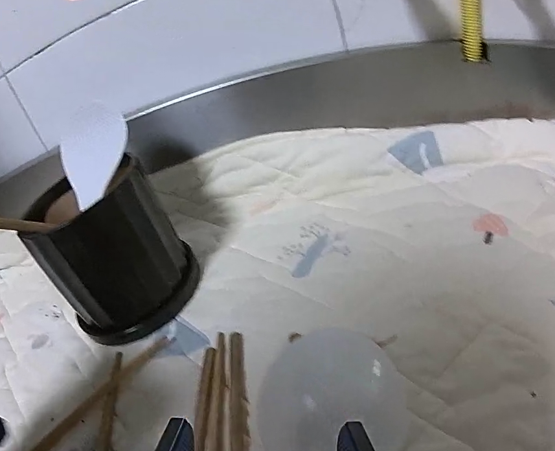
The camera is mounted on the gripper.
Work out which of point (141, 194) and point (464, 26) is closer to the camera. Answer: point (141, 194)
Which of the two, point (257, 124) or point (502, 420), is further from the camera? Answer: point (257, 124)
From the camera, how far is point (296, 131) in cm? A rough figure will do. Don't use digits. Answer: thirty-seven centimetres
